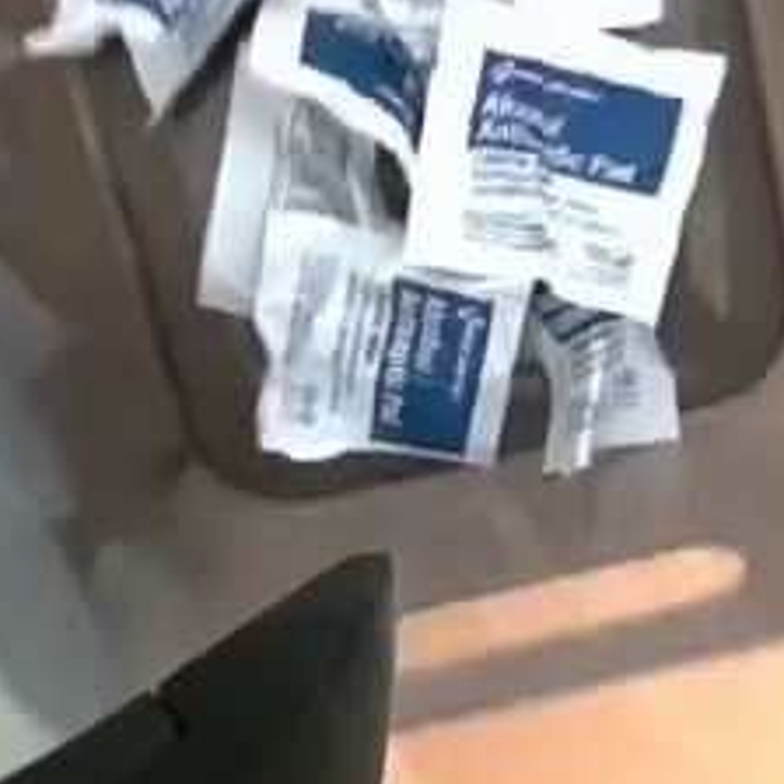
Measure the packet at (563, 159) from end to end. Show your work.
Physical size: about 4.8 cm
Edges: (424, 124), (692, 192)
Apparent size = sqrt((692 - 424)^2 + (192 - 124)^2) = 276 px
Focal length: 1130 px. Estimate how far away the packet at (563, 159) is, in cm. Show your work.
Depth = focal length * physical size / apparent size = 1130 * 4.8 / 276 = 19.7 cm
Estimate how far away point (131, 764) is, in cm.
6.3
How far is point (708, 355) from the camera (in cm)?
21.7
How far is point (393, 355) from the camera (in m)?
0.206
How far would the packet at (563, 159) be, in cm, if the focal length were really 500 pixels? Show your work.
Depth = focal length * physical size / apparent size = 500 * 4.8 / 276 = 8.7 cm
